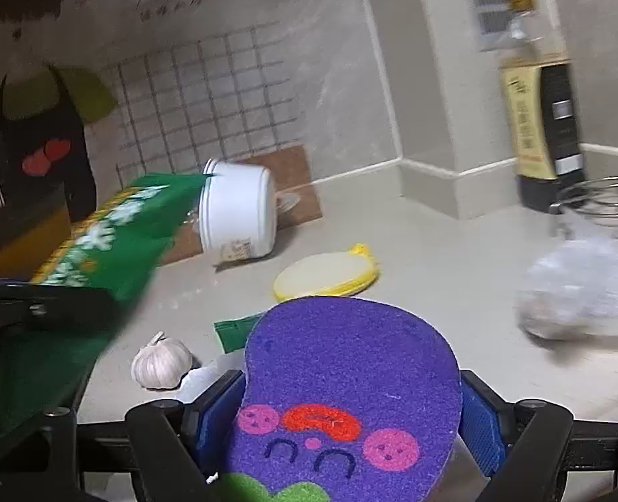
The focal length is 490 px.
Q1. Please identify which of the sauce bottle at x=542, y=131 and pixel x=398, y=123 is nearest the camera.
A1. the sauce bottle at x=542, y=131

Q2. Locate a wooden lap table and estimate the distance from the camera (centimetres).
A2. not found

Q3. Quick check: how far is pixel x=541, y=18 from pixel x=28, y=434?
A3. 61 cm

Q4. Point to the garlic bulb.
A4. x=163, y=360

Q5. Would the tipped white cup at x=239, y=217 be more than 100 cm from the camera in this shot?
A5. nope

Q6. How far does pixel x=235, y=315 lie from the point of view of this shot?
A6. 49 cm

